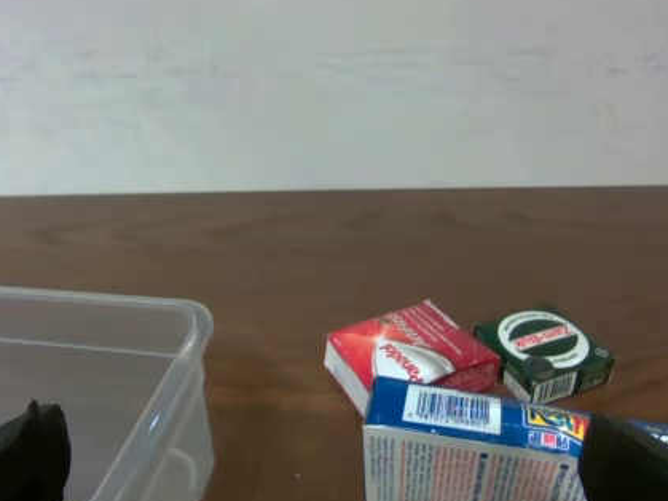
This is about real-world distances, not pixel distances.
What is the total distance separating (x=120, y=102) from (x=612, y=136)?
545 mm

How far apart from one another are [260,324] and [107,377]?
0.134m

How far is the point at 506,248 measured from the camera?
49.4 cm

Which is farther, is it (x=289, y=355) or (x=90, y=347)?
(x=289, y=355)

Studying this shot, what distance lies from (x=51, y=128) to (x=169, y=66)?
0.165 meters

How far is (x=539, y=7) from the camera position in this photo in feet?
1.683

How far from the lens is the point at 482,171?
23.48 inches

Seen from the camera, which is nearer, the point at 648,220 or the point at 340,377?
the point at 340,377

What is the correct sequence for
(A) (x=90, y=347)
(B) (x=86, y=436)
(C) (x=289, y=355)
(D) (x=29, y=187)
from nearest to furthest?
1. (A) (x=90, y=347)
2. (B) (x=86, y=436)
3. (C) (x=289, y=355)
4. (D) (x=29, y=187)

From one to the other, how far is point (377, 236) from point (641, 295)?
0.234m

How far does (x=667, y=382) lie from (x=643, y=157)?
1.104 feet

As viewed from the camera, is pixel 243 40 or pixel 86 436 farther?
pixel 243 40

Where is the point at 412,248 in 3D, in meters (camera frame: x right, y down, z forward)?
(0.074, -0.002, 0.496)

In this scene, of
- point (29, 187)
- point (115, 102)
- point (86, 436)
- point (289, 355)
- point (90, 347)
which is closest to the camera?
point (90, 347)

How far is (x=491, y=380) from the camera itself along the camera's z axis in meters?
0.323

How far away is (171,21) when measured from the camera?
1.737ft

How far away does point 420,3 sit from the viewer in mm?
514

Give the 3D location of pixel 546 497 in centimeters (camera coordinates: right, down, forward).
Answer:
(7.4, 8.6, 17.9)

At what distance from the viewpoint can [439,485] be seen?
18.8 cm

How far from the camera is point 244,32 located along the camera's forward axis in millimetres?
533

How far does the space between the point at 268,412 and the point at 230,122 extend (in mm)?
363

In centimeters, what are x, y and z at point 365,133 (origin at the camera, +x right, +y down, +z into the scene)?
(3.5, -13.0, 57.9)

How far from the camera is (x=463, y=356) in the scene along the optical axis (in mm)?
309
